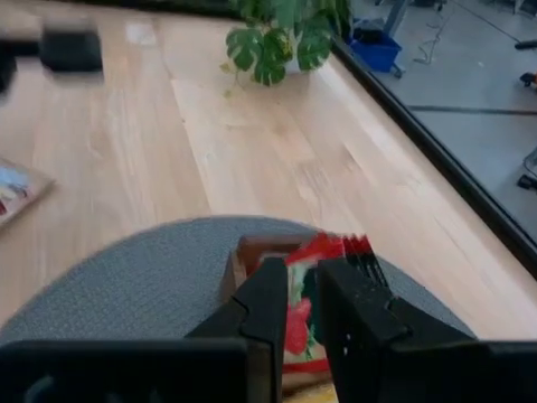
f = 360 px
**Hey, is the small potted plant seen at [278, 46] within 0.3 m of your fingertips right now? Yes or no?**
no

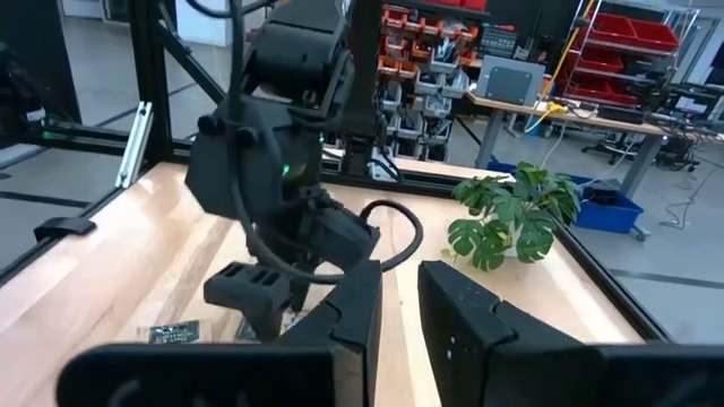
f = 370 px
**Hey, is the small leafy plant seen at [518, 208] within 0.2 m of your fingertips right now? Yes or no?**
no

